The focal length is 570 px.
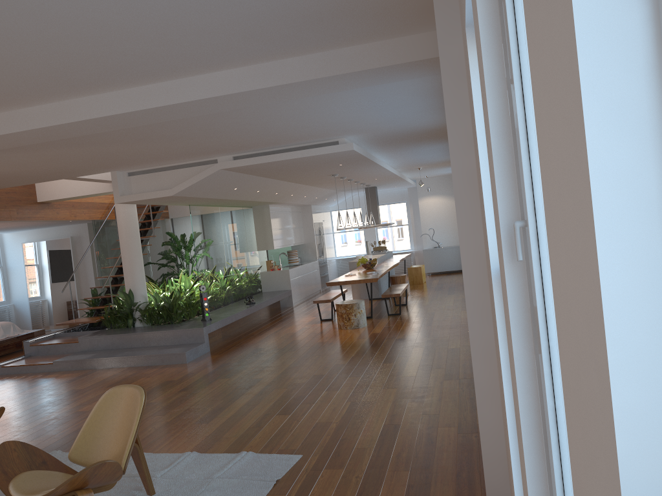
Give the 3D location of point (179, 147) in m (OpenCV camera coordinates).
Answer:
(-1.74, -1.16, 6.59)

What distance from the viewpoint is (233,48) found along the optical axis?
12.1ft

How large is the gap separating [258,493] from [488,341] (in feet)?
5.62

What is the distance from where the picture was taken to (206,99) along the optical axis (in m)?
4.23

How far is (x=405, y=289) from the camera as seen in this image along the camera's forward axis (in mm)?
10264

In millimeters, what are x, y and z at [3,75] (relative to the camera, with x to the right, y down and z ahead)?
(-2109, -1114, 3692)

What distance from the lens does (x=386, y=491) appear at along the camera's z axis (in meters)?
3.38

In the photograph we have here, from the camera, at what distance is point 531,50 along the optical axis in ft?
1.92

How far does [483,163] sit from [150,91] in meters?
2.86

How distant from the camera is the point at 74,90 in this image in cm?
419

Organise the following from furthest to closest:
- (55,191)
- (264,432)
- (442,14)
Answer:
(55,191) → (264,432) → (442,14)

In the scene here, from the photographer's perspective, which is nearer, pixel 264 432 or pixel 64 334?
pixel 264 432

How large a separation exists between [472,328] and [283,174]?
6477 millimetres

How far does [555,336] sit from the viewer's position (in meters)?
1.22

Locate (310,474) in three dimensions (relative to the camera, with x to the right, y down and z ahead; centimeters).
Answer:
(-13, 148, 373)

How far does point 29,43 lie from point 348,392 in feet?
12.7

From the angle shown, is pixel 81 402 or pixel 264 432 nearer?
pixel 264 432

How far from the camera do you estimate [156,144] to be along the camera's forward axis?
20.6 feet

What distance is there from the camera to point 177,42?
11.4 feet

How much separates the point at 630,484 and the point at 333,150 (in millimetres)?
6937

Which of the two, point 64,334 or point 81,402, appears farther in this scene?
point 64,334

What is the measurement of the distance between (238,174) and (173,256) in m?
4.99

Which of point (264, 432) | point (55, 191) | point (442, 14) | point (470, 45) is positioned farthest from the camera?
point (55, 191)
